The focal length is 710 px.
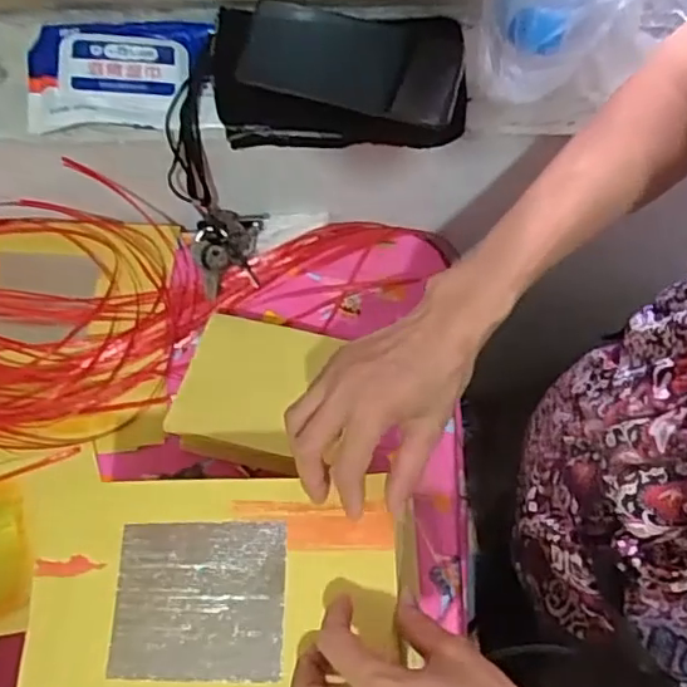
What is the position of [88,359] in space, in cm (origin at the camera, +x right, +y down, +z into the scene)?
(-23.1, 1.5, 64.6)

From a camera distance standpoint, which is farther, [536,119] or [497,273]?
[536,119]

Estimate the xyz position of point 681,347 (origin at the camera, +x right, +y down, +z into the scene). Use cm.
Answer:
(17.7, 0.2, 36.9)

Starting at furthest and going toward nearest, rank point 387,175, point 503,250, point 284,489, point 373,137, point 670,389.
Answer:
point 387,175 > point 373,137 > point 284,489 > point 503,250 > point 670,389

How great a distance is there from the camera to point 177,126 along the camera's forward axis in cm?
57.0

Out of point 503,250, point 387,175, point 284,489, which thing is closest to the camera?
point 503,250

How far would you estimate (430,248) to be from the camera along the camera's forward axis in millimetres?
677

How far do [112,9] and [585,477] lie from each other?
1.706ft

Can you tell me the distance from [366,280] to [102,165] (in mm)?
252

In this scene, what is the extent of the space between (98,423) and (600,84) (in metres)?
0.507

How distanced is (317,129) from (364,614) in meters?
0.351

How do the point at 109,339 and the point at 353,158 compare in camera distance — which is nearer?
the point at 353,158

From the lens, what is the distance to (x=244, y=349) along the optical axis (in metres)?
0.606

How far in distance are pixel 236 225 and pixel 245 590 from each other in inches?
13.86

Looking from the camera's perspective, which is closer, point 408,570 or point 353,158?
point 408,570

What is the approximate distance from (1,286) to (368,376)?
1.430ft

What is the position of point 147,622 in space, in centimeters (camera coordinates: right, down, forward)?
(-11.9, 16.9, 43.3)

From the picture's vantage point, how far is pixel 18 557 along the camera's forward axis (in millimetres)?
600

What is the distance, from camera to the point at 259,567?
44.5 cm

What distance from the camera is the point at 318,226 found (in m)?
0.677

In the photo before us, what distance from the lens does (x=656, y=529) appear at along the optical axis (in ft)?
1.132

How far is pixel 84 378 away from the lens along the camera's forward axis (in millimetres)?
640

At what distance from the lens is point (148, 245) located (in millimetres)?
691
